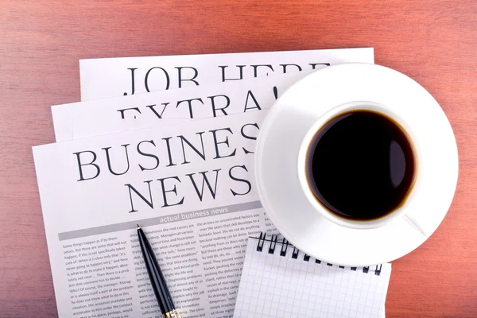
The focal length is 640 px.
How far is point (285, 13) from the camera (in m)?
0.47
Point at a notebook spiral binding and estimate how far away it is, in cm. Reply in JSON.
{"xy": [296, 253], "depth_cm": 47.1}
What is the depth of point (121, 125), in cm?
47.6
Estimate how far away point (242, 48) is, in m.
0.47
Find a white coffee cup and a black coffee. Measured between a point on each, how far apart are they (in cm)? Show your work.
White coffee cup: at (321, 206), depth ≈ 42.9 cm
Black coffee: at (361, 165), depth ≈ 44.8 cm
Gap across the image ≈ 4.0 cm
Depth gap = 44.8 - 42.9 = 1.9 cm
Distance = √(gap across the image² + depth gap²) = √(4.0² + 1.9²) = 4.4 cm
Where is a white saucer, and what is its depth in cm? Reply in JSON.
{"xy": [292, 135], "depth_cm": 44.5}
